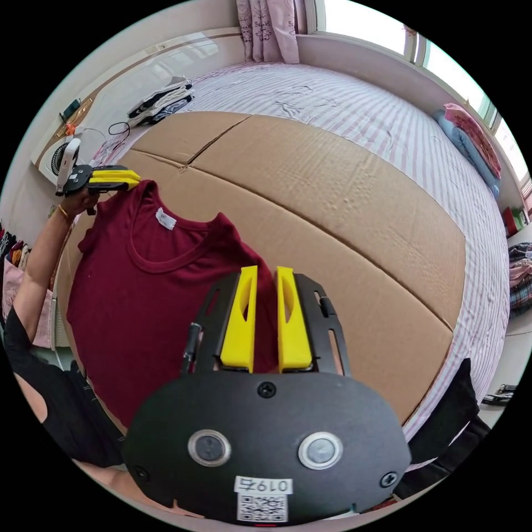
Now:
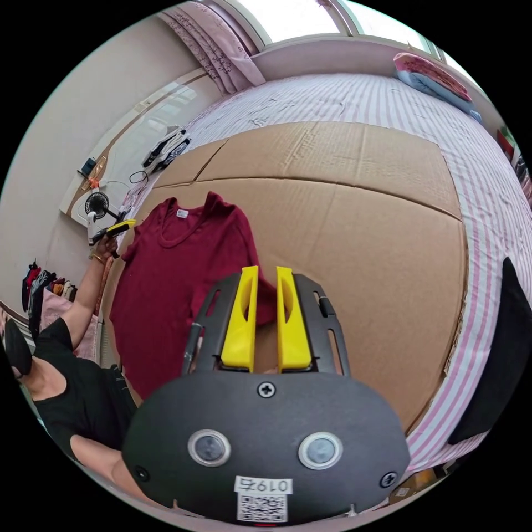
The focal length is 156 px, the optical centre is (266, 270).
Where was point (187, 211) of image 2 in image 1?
[174, 219]
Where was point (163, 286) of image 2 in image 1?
[139, 328]
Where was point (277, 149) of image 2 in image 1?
[323, 173]
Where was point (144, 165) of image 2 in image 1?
[130, 116]
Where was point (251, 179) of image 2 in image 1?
[283, 210]
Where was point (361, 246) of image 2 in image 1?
[382, 355]
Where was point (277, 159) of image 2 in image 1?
[322, 192]
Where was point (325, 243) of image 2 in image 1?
[356, 346]
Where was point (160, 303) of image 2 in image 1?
[136, 348]
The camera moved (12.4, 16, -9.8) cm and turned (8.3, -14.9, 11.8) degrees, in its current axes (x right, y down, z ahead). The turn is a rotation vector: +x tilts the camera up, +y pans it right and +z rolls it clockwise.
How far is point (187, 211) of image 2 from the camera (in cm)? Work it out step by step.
Match in image 1: (174, 219)
Lens distortion: too large to triangulate
Depth ≈ 44.4 cm
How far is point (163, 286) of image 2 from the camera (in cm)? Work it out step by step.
Match in image 1: (139, 328)
Lens distortion: too large to triangulate
Depth ≈ 37.8 cm
